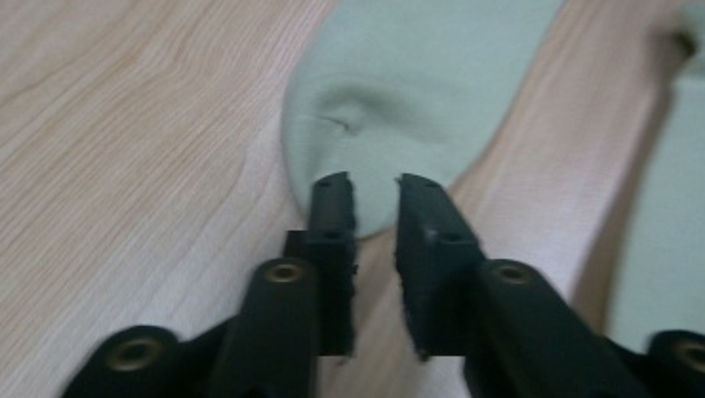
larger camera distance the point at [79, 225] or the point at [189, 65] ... the point at [189, 65]
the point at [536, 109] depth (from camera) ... 14.8 centimeters
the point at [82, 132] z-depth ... 14.7 centimeters
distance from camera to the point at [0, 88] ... 15.5 centimeters
